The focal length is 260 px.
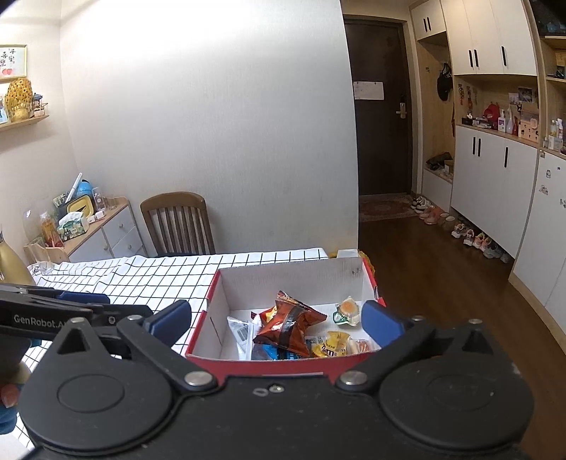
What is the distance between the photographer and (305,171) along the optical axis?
1279mm

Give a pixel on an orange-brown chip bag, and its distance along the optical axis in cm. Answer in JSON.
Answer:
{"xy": [290, 324], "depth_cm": 34.9}

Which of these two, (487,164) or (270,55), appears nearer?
(270,55)

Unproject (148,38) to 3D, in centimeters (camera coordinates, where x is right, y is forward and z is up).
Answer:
(-66.8, 92.0, 104.0)

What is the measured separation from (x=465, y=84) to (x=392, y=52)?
97.6 cm

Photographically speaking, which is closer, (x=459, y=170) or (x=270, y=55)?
(x=270, y=55)

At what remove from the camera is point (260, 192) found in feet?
4.383

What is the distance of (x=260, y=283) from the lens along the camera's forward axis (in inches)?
19.54

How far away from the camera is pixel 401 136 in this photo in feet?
8.491

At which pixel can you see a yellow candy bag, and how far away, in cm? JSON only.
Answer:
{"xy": [331, 345], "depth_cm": 35.0}

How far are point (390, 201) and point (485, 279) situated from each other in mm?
1498

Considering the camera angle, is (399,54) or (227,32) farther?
(399,54)

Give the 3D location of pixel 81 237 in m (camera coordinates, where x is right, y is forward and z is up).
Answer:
(-0.911, 0.967, 0.018)

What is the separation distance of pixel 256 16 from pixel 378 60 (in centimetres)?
196.9

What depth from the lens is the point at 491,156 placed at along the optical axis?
54.95 inches

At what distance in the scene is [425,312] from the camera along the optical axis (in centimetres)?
134.7

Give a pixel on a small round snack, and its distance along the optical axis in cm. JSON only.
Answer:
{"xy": [348, 310], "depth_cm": 44.8}

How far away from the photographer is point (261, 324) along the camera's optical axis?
0.415 m

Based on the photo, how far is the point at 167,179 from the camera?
1298 millimetres

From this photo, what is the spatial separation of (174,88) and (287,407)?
1.391 metres
